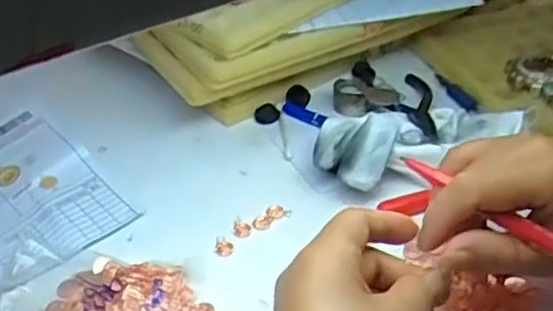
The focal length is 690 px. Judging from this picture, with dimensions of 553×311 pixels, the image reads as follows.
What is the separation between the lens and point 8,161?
1.542 ft

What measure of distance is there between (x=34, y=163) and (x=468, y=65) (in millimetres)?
345

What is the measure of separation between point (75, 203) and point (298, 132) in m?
0.173

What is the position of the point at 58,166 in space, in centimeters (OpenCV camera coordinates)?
(-15.1, 0.8, 46.5)

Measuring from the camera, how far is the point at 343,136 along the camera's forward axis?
468mm

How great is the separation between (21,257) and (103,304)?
71 millimetres

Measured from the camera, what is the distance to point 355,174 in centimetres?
44.9

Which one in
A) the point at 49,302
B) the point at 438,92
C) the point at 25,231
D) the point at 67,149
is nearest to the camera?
the point at 49,302

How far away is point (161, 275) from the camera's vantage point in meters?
0.387

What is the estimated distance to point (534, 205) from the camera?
338 millimetres

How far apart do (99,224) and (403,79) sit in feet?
0.925

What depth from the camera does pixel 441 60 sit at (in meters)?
0.575

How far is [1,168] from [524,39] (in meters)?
0.436

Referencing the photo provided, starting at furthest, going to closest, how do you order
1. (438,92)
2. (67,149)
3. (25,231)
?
(438,92), (67,149), (25,231)

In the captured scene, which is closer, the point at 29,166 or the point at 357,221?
the point at 357,221

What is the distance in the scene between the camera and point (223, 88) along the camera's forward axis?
18.92 inches

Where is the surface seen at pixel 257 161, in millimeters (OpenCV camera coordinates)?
(-14, 4, 492)

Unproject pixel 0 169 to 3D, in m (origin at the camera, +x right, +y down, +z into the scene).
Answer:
(-0.194, 0.010, 0.466)

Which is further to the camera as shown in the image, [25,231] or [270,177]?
[270,177]

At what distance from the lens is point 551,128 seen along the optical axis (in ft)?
1.669

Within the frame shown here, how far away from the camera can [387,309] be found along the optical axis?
28.8 centimetres

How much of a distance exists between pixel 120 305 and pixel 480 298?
0.196m

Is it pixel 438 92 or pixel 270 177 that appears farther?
pixel 438 92
